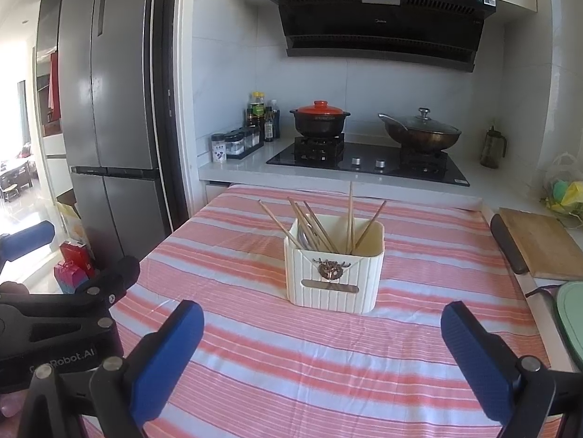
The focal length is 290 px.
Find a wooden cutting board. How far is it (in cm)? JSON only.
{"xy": [551, 252], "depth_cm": 51.1}
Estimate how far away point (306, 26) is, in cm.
108.0
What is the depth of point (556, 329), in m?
0.34
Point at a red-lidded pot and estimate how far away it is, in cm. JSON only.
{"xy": [319, 119], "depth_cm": 109.0}
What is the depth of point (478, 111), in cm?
120.5
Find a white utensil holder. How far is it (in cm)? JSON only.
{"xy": [322, 280], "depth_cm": 46.5}
